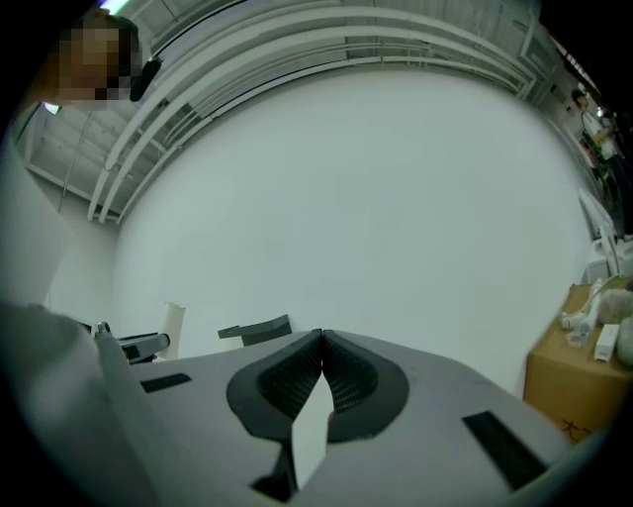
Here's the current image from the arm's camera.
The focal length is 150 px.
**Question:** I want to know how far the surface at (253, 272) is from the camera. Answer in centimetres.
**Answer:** 43.3 centimetres.

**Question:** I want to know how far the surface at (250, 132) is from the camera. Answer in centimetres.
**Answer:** 64.5 centimetres.

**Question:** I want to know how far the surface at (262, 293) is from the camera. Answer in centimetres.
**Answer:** 41.2 centimetres.

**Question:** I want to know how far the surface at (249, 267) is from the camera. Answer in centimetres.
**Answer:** 43.9 centimetres.

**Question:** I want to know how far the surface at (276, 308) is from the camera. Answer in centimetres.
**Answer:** 39.4 centimetres.

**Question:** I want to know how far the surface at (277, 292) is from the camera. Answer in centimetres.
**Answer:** 40.3 centimetres.

